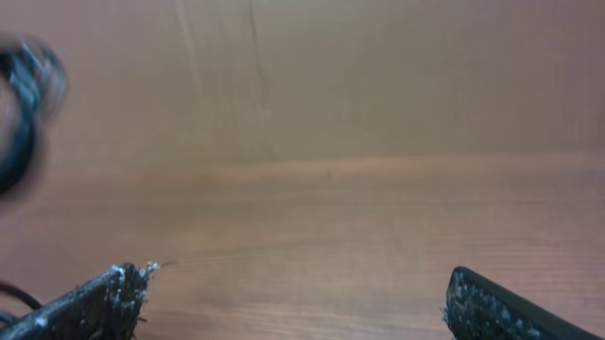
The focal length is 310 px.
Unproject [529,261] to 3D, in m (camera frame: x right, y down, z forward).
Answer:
(0.265, 0.107, 0.351)

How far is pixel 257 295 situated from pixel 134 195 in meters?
0.389

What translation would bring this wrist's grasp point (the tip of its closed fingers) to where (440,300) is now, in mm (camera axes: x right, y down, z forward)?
(148, 104, 225)

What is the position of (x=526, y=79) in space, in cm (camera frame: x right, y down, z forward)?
(39.7, -15.6, 53.4)

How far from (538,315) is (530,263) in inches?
14.35

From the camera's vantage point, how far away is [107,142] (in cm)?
72.1

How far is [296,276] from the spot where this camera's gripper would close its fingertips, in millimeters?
295

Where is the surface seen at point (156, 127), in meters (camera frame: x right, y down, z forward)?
(-0.321, -0.093, 0.685)

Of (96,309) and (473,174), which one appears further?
(473,174)

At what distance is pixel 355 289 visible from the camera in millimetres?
346

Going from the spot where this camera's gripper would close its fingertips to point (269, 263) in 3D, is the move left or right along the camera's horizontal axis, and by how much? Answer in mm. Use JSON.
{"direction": "left", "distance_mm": 39}

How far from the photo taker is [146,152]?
2.357ft

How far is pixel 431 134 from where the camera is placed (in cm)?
60.1

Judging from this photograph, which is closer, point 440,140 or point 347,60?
point 347,60

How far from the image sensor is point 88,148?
0.738 meters

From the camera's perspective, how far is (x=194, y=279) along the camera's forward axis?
15.33 inches

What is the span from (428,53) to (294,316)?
0.480 m

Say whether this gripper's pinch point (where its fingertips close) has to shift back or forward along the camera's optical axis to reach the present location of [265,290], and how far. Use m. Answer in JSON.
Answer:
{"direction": "forward", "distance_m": 0.266}

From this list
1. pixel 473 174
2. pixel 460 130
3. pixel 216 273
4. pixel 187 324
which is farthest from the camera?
pixel 460 130

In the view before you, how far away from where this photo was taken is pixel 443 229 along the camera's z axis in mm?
414

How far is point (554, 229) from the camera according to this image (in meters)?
0.390

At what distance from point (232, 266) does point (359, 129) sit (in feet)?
1.199

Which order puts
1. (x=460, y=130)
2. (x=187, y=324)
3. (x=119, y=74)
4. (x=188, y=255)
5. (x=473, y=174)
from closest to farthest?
(x=187, y=324)
(x=188, y=255)
(x=473, y=174)
(x=460, y=130)
(x=119, y=74)

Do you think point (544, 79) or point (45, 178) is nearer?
point (544, 79)

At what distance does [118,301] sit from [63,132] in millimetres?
835

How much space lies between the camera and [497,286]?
7.7 centimetres

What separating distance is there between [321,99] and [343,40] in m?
0.115
